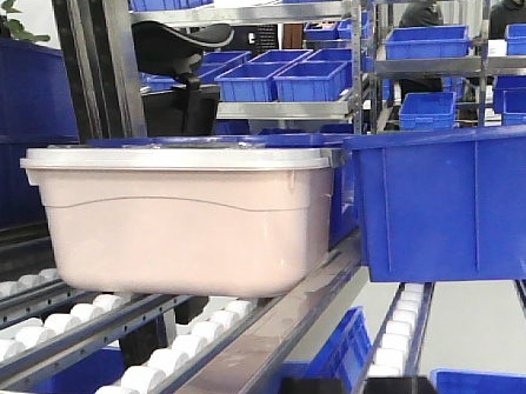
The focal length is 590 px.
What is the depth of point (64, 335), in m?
0.552
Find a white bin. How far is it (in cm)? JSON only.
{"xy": [200, 221], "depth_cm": 59.3}
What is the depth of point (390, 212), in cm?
65.6
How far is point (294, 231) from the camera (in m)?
0.611
